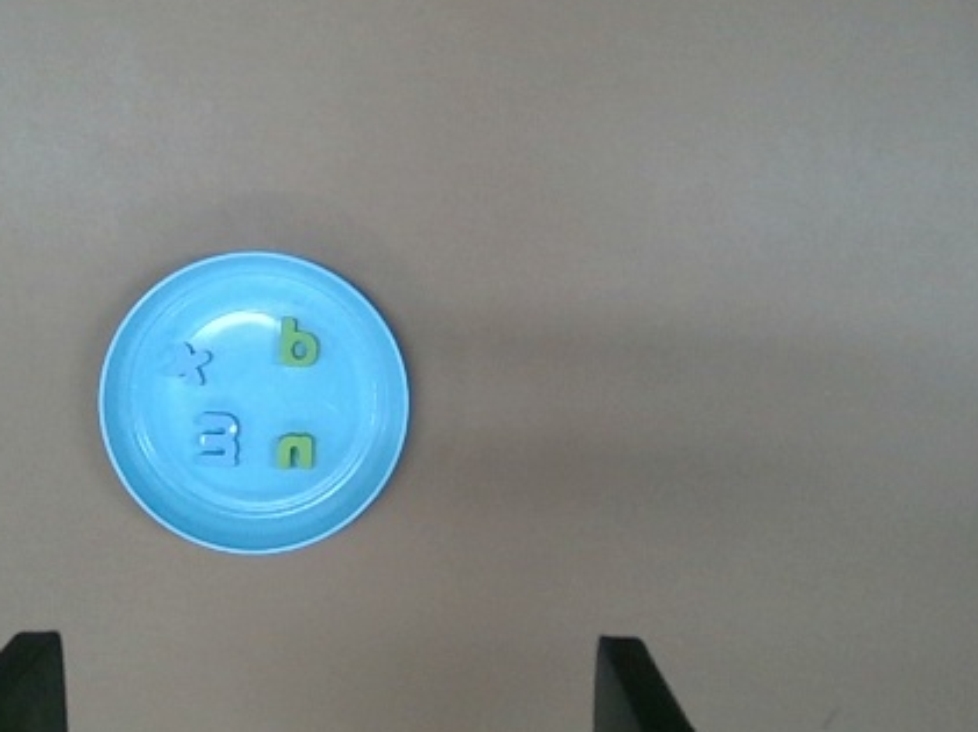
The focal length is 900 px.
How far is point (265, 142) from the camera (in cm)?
59.0
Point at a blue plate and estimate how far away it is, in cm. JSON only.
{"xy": [252, 382], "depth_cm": 60.3}
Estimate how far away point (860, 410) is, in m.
0.645
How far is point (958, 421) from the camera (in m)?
0.652
